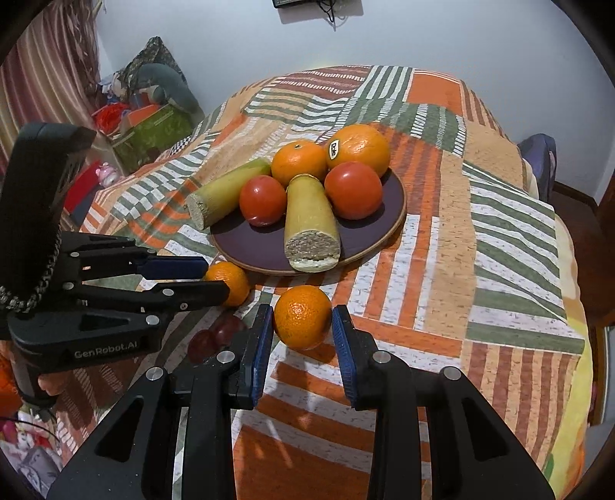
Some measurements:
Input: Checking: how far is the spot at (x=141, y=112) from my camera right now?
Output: I'd estimate 1008 millimetres.
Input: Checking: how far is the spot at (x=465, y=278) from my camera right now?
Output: I'd estimate 137 millimetres.
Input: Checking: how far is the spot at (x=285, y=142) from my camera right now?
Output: I'd estimate 366 millimetres.
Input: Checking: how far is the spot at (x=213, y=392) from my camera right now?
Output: I'd estimate 61 millimetres.
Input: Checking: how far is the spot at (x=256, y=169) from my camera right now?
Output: I'd estimate 244 millimetres.
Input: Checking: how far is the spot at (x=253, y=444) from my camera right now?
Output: I'd estimate 106 millimetres.
